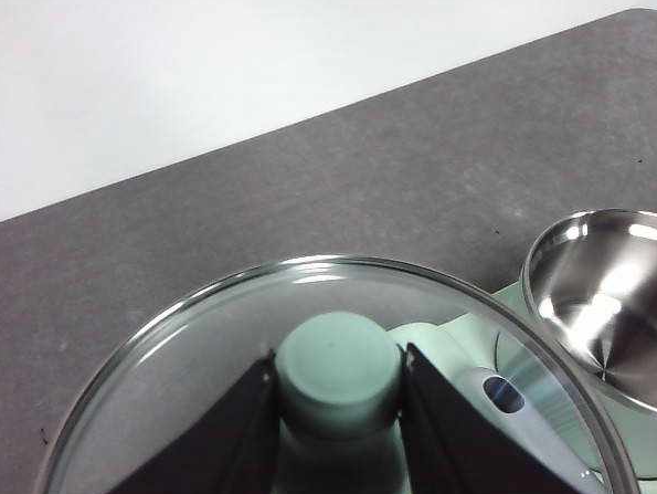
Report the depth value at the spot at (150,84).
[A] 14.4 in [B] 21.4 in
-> B
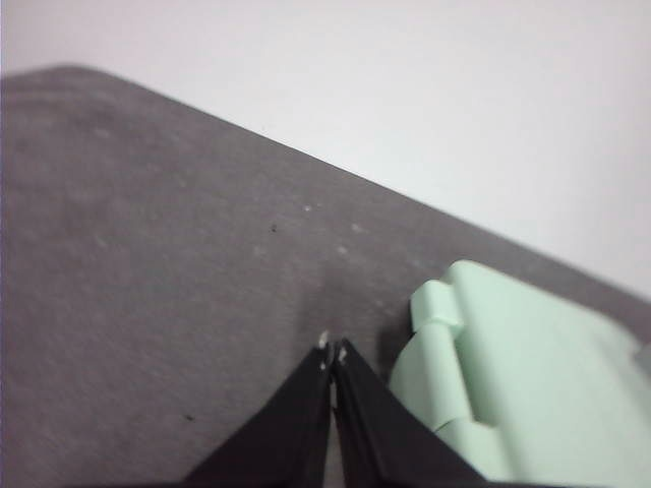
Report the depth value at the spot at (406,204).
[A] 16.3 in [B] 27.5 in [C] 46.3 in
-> B
